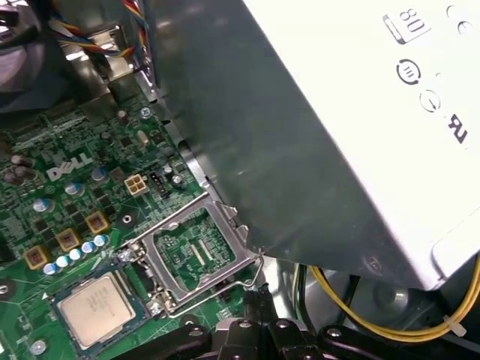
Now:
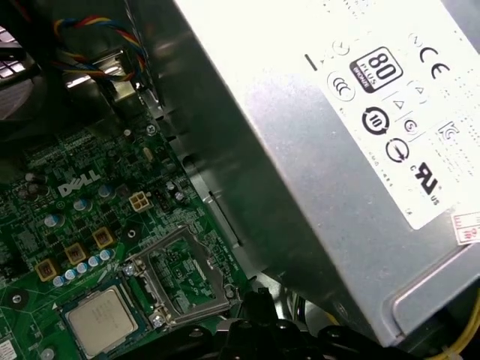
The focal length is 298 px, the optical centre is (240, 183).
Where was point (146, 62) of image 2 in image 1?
[147, 36]
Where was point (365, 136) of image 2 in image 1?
[399, 86]
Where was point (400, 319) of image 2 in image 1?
[441, 263]
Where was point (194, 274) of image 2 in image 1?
[192, 259]
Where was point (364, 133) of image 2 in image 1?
[399, 83]
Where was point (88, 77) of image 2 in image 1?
[82, 53]
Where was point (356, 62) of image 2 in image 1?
[387, 15]
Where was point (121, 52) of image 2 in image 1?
[117, 27]
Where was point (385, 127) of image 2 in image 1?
[417, 79]
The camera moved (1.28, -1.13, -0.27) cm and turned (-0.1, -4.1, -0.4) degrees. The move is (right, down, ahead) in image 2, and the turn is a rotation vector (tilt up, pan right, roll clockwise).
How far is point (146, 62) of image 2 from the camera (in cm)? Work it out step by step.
Same point in image 1: (147, 36)
Lens distortion: small
Corrected for the turn = (147, 36) rotated by (0.1, 4.1, 0.4) degrees = (171, 38)
Shift in x = 171 - 146 = 25 px
Pixels from centre = 171 - 240 = -69 px
Depth = (focal length · move right - pixels from centre · move ahead) / shift = (298 · 1.28 - (-69) · (-0.27)) / 25 = (381.44 - 18.63) / 25 = 362.81 / 25 = 14.5 cm
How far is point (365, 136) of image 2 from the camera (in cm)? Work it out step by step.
Same point in image 1: (399, 86)
Lens distortion: small
Corrected for the turn = (399, 86) rotated by (0.1, 4.1, 0.4) degrees = (428, 83)
Shift in x = 428 - 365 = 63 px
Pixels from centre = 428 - 240 = 188 px
Depth = (focal length · move right - pixels from centre · move ahead) / shift = (298 · 1.28 - 188 · (-0.27)) / 63 = (381.44 - (-50.76)) / 63 = 432.2 / 63 = 6.9 cm
